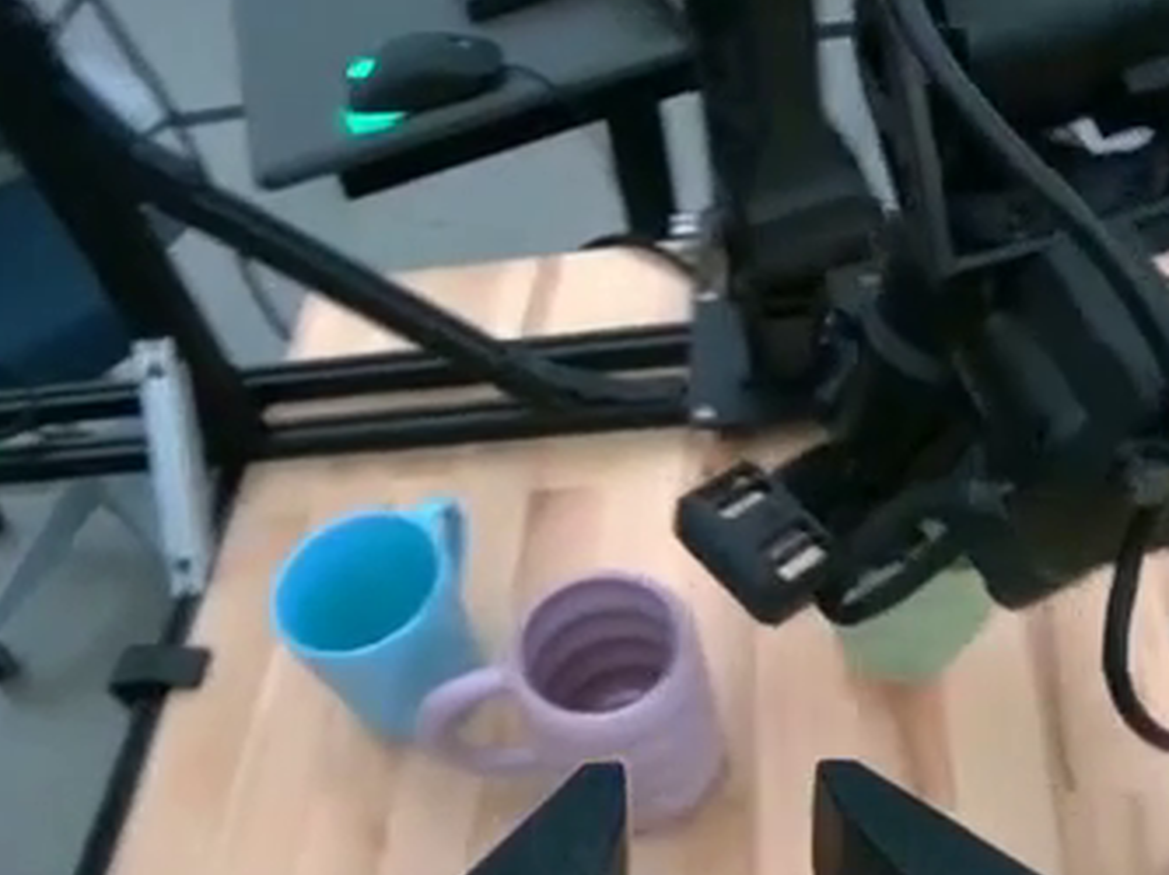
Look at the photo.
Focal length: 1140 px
Operator: Viewed upside down, would the blue mug at column 365, row 582 look lower in the photo than the lilac mug at column 645, row 729?
Robot: yes
Operator: If a tool must reach the lilac mug at column 645, row 729 from the side facing the teal mug at column 901, row 649, is that left or right, from the camera's view?
Robot: right
Operator: If the image were flipped left-to-right, on which side of the teal mug at column 901, row 649 would the blue mug at column 365, row 582 be, right or left?
Robot: right
Operator: Held up as a printed transparency and seen from its printed side, which side of the blue mug at column 365, row 582 would the lilac mug at column 645, row 729 be on, left or right?
Robot: right
